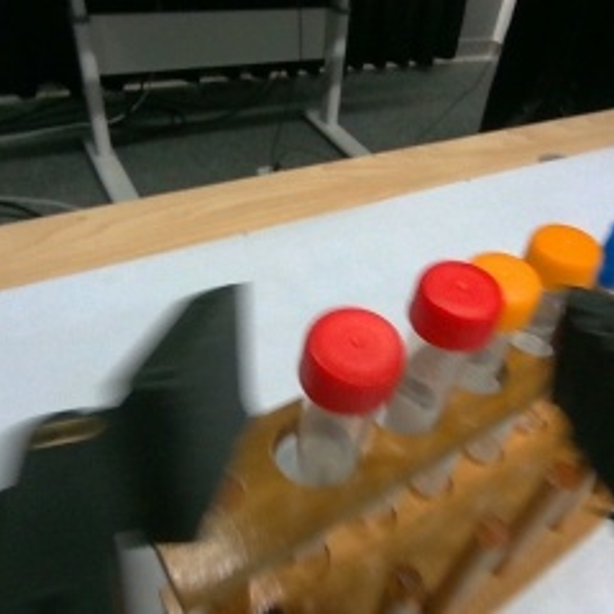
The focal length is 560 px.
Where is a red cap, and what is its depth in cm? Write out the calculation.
Position in the image: (354, 349)
Endpoints: (336, 409), (368, 312)
Span in pixels = √((368 - 336)² + (409 - 312)²) = 102 px
True span ≈ 2.2 cm
Distance = focal length · true span / span in pixels = 560 · 2.2 / 102 = 12.1 cm
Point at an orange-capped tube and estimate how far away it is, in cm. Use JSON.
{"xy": [564, 254], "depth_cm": 15.8}
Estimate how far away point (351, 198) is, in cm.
45.3
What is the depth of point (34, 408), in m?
0.243
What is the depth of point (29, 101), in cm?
182.4
